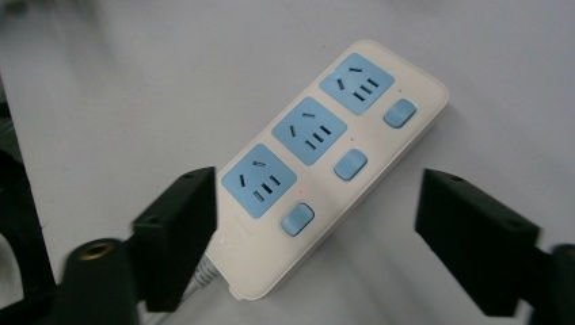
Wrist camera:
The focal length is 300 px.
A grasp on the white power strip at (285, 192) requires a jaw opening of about 7 cm.
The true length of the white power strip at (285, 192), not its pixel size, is 16 cm.
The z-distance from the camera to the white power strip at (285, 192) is 17 cm.
